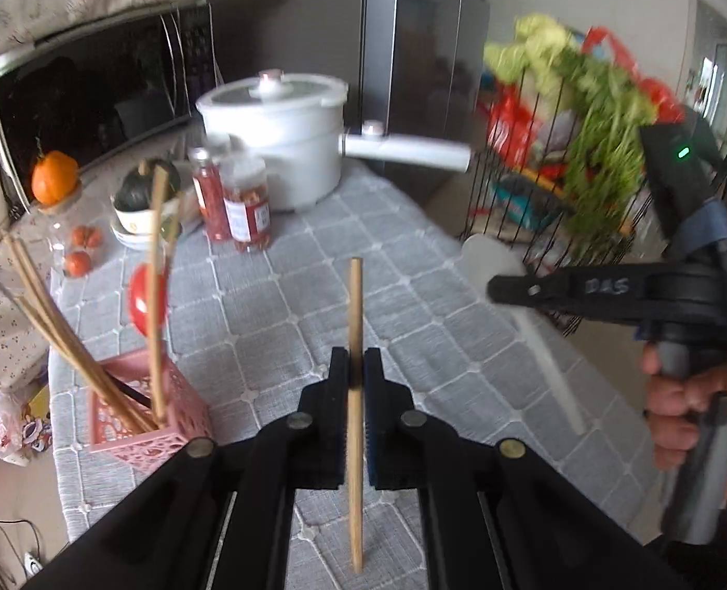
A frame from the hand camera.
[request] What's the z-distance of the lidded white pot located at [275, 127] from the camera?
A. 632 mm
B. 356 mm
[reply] B
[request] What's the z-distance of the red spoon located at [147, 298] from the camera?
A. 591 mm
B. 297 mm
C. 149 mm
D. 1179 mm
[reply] C
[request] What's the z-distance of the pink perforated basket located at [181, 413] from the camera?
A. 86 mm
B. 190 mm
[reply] B
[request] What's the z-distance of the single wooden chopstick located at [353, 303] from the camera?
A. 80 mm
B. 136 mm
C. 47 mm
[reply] B
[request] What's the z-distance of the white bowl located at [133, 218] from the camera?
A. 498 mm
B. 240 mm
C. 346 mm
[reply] C
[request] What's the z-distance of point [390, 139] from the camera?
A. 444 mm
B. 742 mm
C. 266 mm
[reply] A
